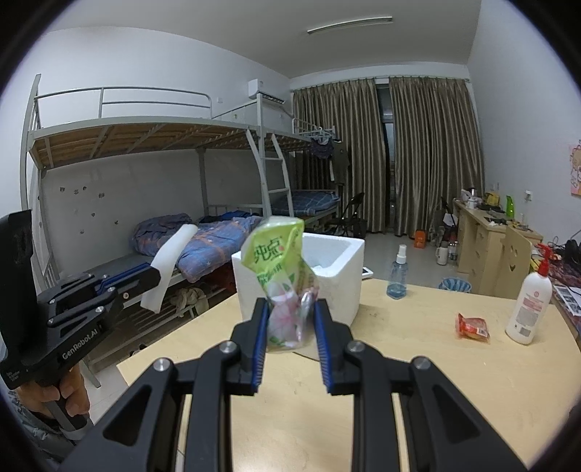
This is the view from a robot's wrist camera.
| the foam sheet at x=170, y=261 camera depth (centimetres) | 18 |
| the green tissue pack at x=281, y=269 vs the wooden table at x=448, y=364 nearer | green tissue pack |
| the foam box at x=337, y=280 camera distance (centimetres) | 28 |
| the red snack packet at x=472, y=327-the spot at x=221, y=219 closer to camera | red snack packet at x=472, y=327 |
| camera-to-spot at x=446, y=363 distance (centimetres) | 26 |
